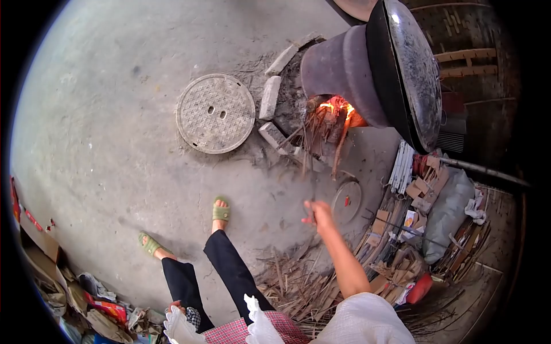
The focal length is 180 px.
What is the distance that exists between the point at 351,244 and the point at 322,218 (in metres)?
1.646

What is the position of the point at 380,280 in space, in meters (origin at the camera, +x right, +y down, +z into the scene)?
(1.017, 1.114, 1.334)

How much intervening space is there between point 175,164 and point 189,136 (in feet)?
0.527

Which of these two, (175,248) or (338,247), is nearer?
(338,247)

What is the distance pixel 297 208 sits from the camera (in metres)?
1.170

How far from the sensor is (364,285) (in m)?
0.325

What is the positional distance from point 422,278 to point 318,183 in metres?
1.792

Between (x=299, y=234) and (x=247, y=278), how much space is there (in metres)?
0.728

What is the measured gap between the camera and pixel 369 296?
241mm

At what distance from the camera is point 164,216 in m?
0.763

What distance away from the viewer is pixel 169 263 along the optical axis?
2.224ft

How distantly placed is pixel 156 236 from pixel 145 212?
0.156 meters

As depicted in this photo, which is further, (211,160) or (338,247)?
(211,160)

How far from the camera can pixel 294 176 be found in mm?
1104

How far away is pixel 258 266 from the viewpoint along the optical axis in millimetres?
1139

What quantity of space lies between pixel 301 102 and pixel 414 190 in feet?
5.271

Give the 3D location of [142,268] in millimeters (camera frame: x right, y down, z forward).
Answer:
(-847, 606, 719)

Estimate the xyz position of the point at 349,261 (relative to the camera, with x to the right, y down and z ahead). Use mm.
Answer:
(178, 234, 387)

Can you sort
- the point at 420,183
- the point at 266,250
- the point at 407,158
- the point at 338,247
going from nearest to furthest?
the point at 338,247 < the point at 266,250 < the point at 420,183 < the point at 407,158

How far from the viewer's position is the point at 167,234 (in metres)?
0.783

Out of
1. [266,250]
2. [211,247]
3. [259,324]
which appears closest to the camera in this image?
[259,324]

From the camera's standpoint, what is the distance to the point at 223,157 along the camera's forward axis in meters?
0.872

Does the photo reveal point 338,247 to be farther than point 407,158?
No
